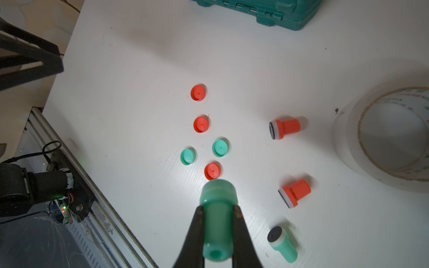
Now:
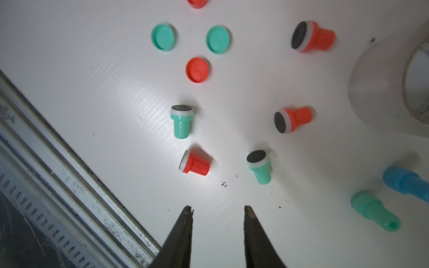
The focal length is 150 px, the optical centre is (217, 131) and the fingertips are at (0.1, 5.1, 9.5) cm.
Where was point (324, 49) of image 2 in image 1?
[297, 131]
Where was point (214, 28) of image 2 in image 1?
[216, 141]
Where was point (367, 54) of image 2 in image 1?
[337, 121]
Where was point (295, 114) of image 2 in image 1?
[292, 191]
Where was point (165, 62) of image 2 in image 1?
[191, 171]
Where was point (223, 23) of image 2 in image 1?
[221, 136]
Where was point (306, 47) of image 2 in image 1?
[280, 136]
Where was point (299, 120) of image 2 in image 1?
[298, 195]
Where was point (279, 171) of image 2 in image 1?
[305, 244]
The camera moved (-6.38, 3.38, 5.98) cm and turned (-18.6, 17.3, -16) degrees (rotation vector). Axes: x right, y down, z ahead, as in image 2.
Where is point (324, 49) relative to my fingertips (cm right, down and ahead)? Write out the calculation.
Match in image 1: (297, 131)
Lens distortion: small
With the camera's turn undone = (297, 131) rotated by (18.6, -17.3, 16) degrees = (251, 98)
Disparity in x = 251 − 324 = -73 px
Pixels from centre = 251 − 217 = 34 px
Depth = (focal length × move right − pixels from centre × move ahead) ÷ disparity = (150 × (-6.38) − 34 × 5.98) ÷ (-73) = (-957 − 203.32) ÷ (-73) = -1160.32 ÷ (-73) = 15.9 cm
Right of the camera ≈ 11.3 cm
Down from the camera ≈ -8.1 cm
From the fingertips = (right, down, depth) − fingertips = (11.3, -8.1, 15.9) − (0.1, 5.1, 9.5) = (11.2, -13.2, 6.4) cm
Between the fingers? no
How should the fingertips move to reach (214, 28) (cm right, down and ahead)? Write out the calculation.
Match in image 1: (216, 141)
Lens distortion: small, but non-square pixels can throw off triangulation
Estimated depth ≈ 16.9 cm
Right of the camera ≈ -0.5 cm
Down from the camera ≈ -10.8 cm
From the fingertips = (right, down, depth) − fingertips = (-0.5, -10.8, 16.9) − (0.1, 5.1, 9.5) = (-0.6, -15.9, 7.4) cm
Between the fingers? no
